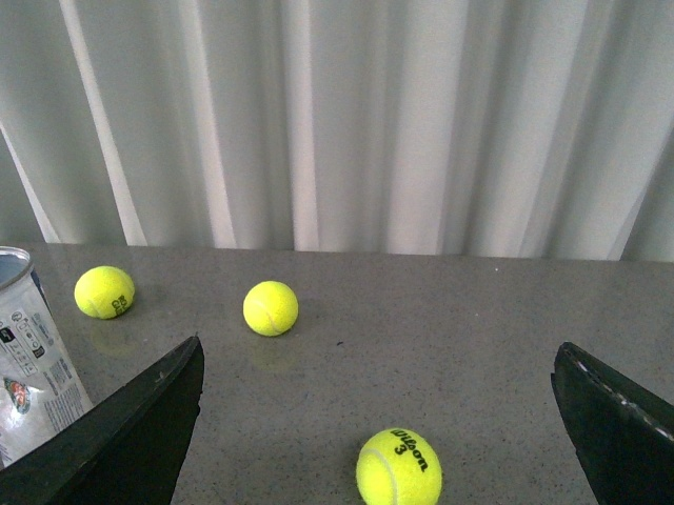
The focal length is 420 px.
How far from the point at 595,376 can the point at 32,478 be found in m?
0.099

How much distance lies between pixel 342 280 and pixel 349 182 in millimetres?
160

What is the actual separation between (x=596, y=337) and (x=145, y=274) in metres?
0.659

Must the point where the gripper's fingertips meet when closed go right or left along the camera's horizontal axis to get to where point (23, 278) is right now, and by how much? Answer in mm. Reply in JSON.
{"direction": "left", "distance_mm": 203}

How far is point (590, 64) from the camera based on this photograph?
1.916 feet

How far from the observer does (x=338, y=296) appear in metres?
0.618

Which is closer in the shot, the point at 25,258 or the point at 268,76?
the point at 25,258

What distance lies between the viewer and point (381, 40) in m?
0.579

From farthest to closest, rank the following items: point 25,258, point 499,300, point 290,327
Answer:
point 499,300 > point 290,327 > point 25,258

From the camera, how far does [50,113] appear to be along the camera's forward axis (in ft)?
2.114

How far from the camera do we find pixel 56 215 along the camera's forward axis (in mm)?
718

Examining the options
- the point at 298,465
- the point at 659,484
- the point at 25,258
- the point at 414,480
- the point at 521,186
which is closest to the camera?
the point at 659,484

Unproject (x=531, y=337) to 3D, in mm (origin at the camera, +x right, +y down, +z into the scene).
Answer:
(252, 104, 542)

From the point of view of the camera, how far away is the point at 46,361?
27.9 cm

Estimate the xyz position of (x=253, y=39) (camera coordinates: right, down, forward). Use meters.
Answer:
(-0.118, -0.307, 0.586)

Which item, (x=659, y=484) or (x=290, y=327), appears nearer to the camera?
(x=659, y=484)

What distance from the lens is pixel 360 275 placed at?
0.671 metres

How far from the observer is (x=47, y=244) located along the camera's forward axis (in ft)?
2.443

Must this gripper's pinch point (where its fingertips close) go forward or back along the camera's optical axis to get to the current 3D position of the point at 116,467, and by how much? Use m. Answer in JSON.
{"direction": "back", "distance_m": 0.033}

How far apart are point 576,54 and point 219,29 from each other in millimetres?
479

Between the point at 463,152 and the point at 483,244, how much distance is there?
174mm

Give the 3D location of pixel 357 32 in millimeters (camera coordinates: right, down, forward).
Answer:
(27, -307, 567)

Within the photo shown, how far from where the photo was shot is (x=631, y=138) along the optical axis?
0.616 meters

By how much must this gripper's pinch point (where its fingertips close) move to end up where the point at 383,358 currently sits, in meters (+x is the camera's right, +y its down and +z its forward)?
(0.048, 0.099, 0.404)

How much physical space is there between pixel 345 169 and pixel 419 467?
463mm

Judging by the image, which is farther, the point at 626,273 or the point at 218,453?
the point at 626,273

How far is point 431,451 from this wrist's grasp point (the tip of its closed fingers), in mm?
281
